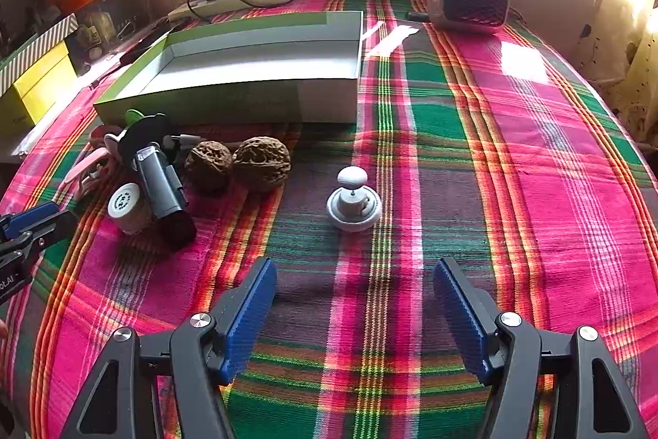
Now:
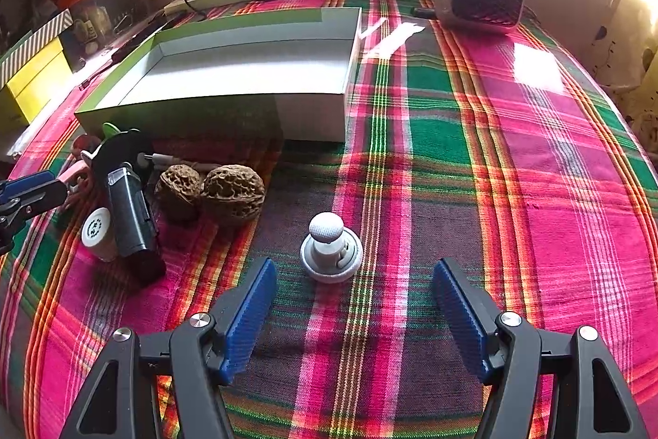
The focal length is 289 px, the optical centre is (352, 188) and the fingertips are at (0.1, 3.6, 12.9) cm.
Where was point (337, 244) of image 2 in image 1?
[361, 195]
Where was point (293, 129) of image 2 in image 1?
[311, 111]
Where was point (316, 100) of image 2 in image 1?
[333, 84]
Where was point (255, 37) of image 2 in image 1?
[264, 39]
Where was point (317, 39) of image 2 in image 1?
[322, 40]
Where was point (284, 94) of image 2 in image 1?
[304, 80]
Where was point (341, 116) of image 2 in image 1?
[354, 100]
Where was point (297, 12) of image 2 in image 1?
[302, 16]
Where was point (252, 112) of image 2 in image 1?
[273, 97]
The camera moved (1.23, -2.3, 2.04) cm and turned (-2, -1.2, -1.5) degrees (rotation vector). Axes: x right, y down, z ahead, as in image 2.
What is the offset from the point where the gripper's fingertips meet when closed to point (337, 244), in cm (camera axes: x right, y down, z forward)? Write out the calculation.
In image 1: (361, 195)
Lens distortion: small
With the camera's turn undone = (361, 195) rotated by (2, 1.2, 1.5) degrees = (367, 185)
Parallax in y = 185 − 244 = -59 px
Pixels from centre = 185 − 188 = -3 px
Depth = (focal length × move down − pixels from centre × move ahead) ÷ parallax = (289 × (-2.3) − (-3) × 2.04) ÷ (-59) = (-664.7 − (-6.12)) ÷ (-59) = -658.58 ÷ (-59) = 11.2 cm
Right of the camera = (x − centre x) × depth ÷ focal length = (337 − 352) × 11.2 ÷ 289 = -0.6 cm
Down from the camera = (y − centre y) × depth ÷ focal length = (244 − 188) × 11.2 ÷ 289 = 2.2 cm
From the fingertips = (right, down, depth) − fingertips = (-0.6, 2.2, 11.2) − (0.1, 3.6, 12.9) = (-0.7, -1.4, -1.7) cm
Is that point where the fingertips would close? no
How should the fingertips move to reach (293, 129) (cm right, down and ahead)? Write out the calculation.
In image 1: (311, 111)
Lens distortion: small
With the camera's turn undone = (311, 111) rotated by (2, 1.2, 1.5) degrees = (319, 99)
Parallax in y = 99 − 129 = -30 px
Pixels from centre = 99 − 188 = -89 px
Depth = (focal length × move down − pixels from centre × move ahead) ÷ parallax = (289 × (-2.3) − (-89) × 2.04) ÷ (-30) = (-664.7 − (-181.56)) ÷ (-30) = -483.14 ÷ (-30) = 16.1 cm
Right of the camera ≈ -3.4 cm
Down from the camera ≈ -3.4 cm
From the fingertips = (right, down, depth) − fingertips = (-3.4, -3.4, 16.1) − (0.1, 3.6, 12.9) = (-3.5, -7.0, 3.2) cm
Is that point where the fingertips would close? no
